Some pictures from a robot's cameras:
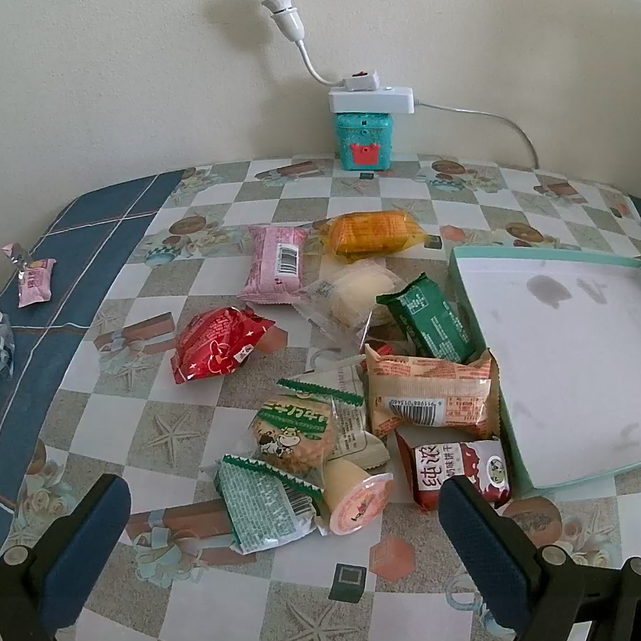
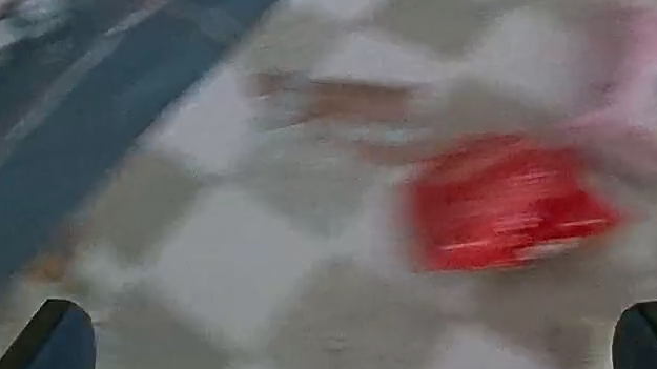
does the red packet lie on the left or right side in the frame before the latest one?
left
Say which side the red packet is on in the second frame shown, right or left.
right
